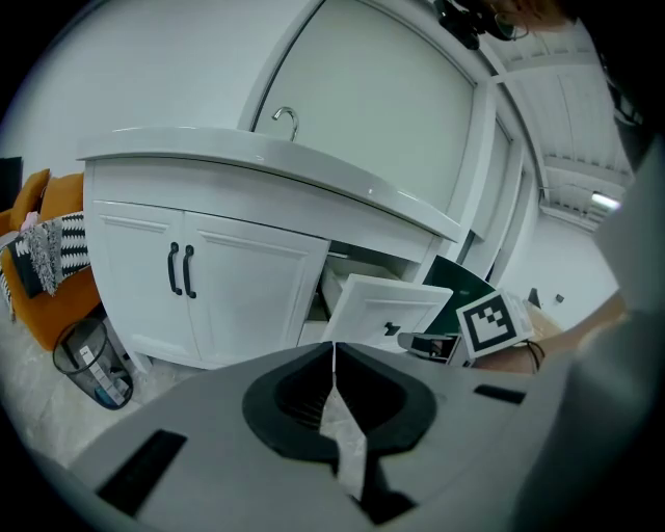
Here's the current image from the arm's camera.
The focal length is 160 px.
The picture puts the surface at 282,262 at a depth of 31.9 cm.
The depth of the surface at 391,347 is 35.9 cm.
Of the two, the surface at 186,275 and the surface at 430,185, the one nearest the camera is the surface at 186,275.
Looking at the surface at 417,207 and the surface at 444,173, what sits nearer the lens is the surface at 417,207.
The distance from the camera to the surface at 454,285 is 66.4 cm.
